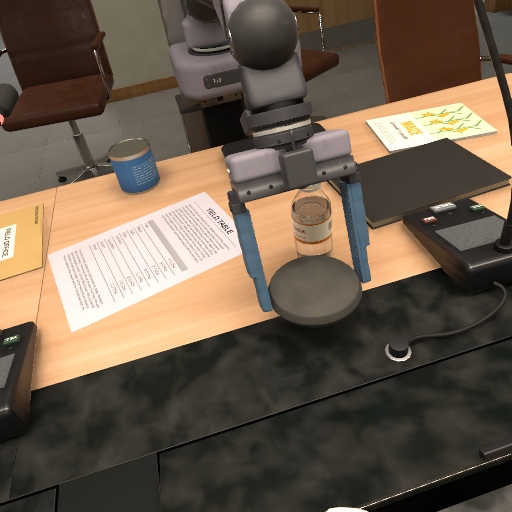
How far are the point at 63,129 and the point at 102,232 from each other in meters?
2.836

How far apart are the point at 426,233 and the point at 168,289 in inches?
14.70

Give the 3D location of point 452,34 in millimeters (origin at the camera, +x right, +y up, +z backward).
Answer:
(639, 720, -1490)

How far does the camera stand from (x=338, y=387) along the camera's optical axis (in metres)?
0.504

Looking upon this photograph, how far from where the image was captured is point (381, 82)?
311.7cm

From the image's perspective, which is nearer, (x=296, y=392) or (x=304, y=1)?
(x=296, y=392)

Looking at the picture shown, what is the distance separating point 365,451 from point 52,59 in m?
2.541

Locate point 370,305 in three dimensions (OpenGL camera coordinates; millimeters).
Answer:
(147, -64, -589)

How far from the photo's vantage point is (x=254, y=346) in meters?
0.564

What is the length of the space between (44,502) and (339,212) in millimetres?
556

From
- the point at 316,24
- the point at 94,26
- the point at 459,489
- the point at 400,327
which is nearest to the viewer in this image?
the point at 459,489

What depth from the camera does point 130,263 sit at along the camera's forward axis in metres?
0.727

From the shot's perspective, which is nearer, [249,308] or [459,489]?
[459,489]

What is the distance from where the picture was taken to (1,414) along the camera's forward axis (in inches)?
19.07

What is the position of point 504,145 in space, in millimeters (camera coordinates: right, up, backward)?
(456, 203, -842)

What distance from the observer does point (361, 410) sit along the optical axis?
469mm

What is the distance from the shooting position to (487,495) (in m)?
0.401

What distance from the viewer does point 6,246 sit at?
808 mm

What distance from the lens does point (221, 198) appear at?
33.00 inches

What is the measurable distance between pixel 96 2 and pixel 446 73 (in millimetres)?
2641

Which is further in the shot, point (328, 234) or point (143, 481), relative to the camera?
point (328, 234)

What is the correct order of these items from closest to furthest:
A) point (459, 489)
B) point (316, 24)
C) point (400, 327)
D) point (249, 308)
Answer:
point (459, 489) → point (400, 327) → point (249, 308) → point (316, 24)

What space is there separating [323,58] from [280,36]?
2101 mm
